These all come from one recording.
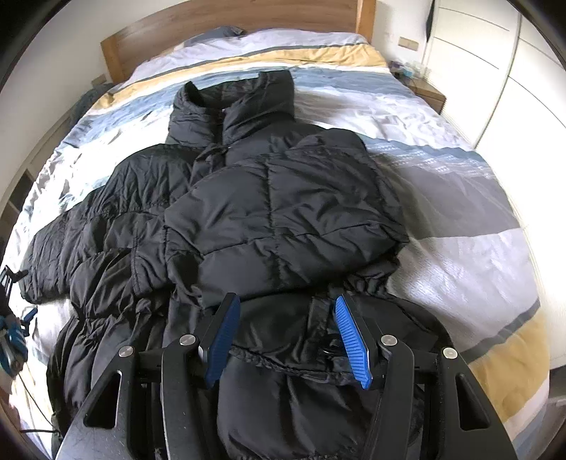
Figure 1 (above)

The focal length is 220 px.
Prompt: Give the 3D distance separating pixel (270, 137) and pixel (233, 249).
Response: Looks like 21.3 centimetres.

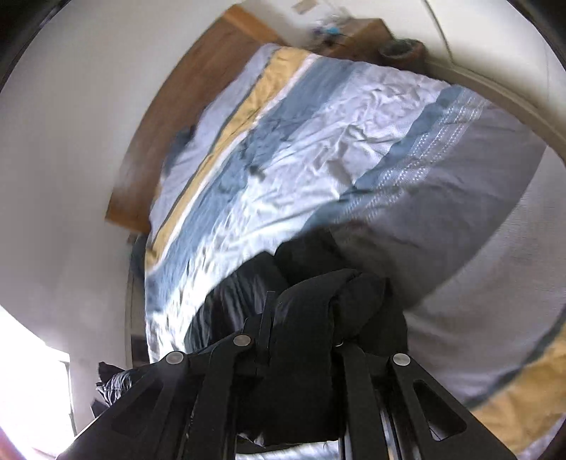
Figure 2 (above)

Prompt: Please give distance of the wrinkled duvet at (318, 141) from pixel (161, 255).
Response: That's roughly 118.7 centimetres.

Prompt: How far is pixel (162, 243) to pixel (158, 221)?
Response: Just about 16.9 centimetres.

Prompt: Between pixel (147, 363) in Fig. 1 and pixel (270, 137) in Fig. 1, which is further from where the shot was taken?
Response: Pixel (270, 137) in Fig. 1 is more distant.

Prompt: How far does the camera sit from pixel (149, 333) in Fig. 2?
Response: 97.6 centimetres or so.

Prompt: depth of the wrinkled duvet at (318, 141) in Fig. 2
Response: Close to 52.5 centimetres.

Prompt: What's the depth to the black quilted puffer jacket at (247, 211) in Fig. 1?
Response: It's about 22.4 centimetres away.

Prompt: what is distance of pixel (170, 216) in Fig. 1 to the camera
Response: Roughly 24.1 centimetres from the viewpoint.

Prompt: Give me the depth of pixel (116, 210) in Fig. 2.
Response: The camera is 138.9 centimetres from pixel (116, 210) in Fig. 2.

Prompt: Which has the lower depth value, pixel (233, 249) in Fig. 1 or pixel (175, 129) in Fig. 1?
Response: Pixel (233, 249) in Fig. 1 is in front.

